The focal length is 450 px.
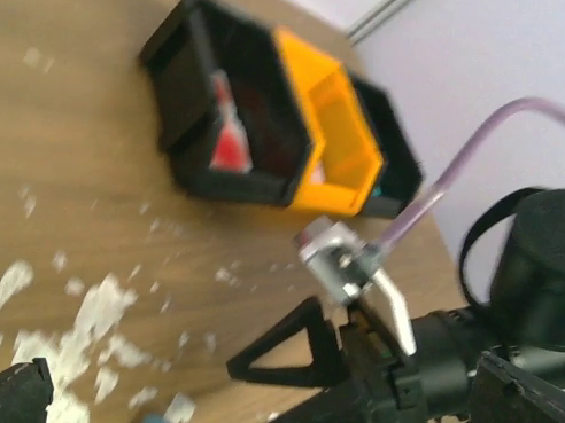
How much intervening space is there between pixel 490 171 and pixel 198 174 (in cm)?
60.5

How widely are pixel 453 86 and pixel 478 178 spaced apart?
0.562 feet

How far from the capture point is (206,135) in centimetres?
33.9

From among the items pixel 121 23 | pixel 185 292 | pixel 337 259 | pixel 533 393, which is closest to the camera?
pixel 533 393

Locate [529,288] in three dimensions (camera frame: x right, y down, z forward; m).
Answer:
(0.112, 0.035, 0.209)

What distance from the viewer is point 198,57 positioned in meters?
0.350

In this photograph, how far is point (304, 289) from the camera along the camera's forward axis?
441 mm

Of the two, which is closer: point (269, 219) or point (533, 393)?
point (533, 393)

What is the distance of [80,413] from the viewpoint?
24.2cm

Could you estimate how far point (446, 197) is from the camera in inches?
32.37

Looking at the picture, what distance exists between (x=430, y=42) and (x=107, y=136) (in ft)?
2.292

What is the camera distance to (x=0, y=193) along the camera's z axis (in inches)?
10.31

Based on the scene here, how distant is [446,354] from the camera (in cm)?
24.4

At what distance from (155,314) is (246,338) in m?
0.084

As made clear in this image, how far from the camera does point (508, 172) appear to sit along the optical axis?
30.06 inches

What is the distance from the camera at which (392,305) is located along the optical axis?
23.6 centimetres

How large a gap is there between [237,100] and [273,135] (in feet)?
0.227

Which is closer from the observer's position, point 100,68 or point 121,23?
point 100,68

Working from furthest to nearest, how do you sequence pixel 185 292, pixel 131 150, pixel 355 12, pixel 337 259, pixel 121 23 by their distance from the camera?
pixel 355 12 > pixel 121 23 > pixel 131 150 > pixel 185 292 > pixel 337 259

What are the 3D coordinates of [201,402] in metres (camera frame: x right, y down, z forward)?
(-0.056, 0.132, 0.302)

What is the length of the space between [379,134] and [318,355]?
40.5 centimetres

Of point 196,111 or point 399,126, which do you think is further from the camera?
point 399,126

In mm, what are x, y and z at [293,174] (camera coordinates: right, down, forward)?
(9, -33, 417)
